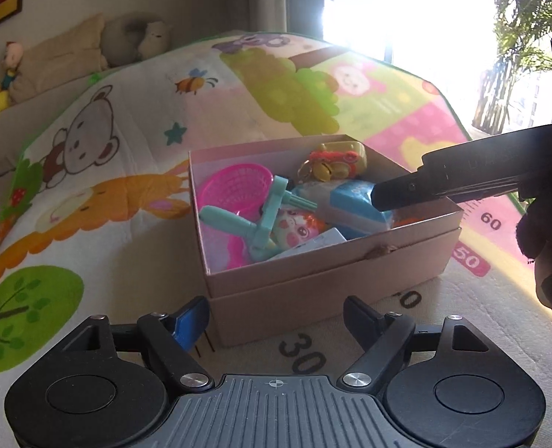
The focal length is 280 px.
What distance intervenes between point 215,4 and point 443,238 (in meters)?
1.367

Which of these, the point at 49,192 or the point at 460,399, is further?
the point at 49,192

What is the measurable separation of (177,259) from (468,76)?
86.09 inches

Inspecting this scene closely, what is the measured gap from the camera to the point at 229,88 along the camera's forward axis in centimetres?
45.5

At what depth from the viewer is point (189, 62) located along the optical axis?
19.28 inches

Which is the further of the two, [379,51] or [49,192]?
[379,51]

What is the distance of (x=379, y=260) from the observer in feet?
0.523

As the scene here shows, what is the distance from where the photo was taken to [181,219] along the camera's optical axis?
0.970 ft

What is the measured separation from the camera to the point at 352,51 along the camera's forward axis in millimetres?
489

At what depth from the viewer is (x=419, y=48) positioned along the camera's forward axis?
189.7 centimetres

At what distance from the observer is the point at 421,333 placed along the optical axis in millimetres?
82

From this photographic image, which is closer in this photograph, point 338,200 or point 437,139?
point 338,200

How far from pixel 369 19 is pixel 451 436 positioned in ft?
10.405

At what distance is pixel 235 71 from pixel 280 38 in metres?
0.144

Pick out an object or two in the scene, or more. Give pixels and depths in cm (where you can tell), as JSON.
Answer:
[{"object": "printed mat", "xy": [126, 136], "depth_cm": 47.6}, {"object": "bright window", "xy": [385, 22]}, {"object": "palm", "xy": [522, 44]}, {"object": "small bell", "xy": [324, 171], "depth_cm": 26.7}, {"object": "blue packet", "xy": [352, 207], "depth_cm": 23.1}, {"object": "teal crank", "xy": [263, 218]}]

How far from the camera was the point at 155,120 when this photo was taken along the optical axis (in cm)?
46.6

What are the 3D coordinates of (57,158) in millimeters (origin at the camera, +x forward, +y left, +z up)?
(494, 523, 161)

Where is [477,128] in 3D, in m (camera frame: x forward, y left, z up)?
(1.394, -1.343, 0.648)
